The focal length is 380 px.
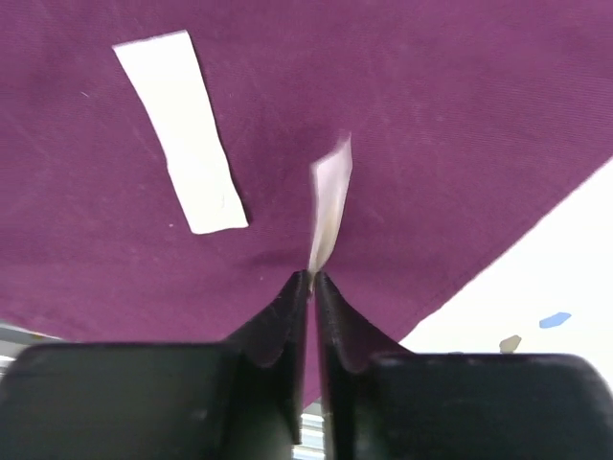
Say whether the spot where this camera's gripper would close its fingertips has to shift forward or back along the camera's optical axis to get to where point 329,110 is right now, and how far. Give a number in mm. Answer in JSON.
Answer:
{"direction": "back", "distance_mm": 26}

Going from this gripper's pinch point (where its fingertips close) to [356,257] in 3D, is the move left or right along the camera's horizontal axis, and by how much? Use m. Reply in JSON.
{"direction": "right", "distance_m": 0.019}

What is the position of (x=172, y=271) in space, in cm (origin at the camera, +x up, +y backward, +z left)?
(-1.6, -16.6, 6.2)

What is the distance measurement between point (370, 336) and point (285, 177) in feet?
0.24

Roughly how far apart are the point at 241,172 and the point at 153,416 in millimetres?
114

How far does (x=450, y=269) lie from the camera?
0.532 feet

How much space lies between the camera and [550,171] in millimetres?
134

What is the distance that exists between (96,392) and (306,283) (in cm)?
10.2

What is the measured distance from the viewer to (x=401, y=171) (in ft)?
0.45

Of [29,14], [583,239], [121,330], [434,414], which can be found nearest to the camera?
[434,414]

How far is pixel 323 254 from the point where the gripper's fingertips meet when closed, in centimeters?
1.3

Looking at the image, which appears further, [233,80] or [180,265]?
[180,265]

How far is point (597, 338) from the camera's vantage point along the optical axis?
0.635ft

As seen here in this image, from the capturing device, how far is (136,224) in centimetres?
15.1

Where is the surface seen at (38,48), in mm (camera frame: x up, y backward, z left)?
(57, -113, 84)

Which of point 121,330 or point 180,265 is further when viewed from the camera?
point 121,330

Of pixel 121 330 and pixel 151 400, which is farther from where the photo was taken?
pixel 121 330

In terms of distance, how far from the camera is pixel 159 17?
108 mm

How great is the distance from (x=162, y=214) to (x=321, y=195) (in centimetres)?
6.4

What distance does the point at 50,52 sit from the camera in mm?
114

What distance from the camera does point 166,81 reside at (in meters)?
0.12

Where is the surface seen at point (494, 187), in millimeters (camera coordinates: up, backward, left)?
(18, -138, -67)

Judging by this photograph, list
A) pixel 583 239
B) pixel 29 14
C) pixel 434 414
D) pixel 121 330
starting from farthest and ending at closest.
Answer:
pixel 121 330 > pixel 583 239 > pixel 29 14 > pixel 434 414

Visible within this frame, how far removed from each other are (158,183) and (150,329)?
0.282 feet

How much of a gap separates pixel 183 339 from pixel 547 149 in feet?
0.59

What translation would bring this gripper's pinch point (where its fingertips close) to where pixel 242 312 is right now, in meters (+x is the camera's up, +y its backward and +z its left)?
(-0.019, -0.031, 0.033)

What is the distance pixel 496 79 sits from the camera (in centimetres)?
11.6
